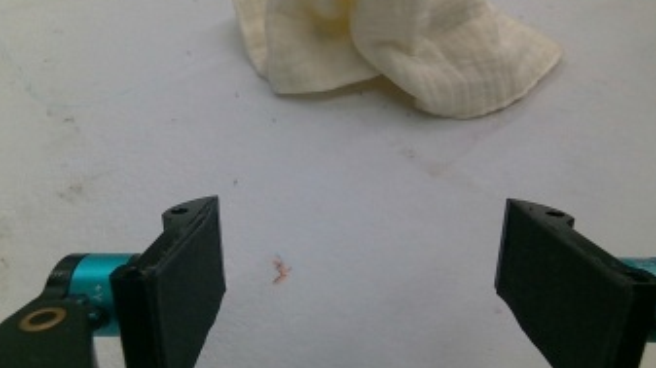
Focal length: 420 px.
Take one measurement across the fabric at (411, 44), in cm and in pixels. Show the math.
Physical span ≈ 20.4 cm
Endpoints: (246, 44), (557, 44)
Span in the image = 557 − 246 = 311 px
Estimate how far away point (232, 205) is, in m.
0.196
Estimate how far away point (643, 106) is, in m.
0.251
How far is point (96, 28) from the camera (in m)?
0.293
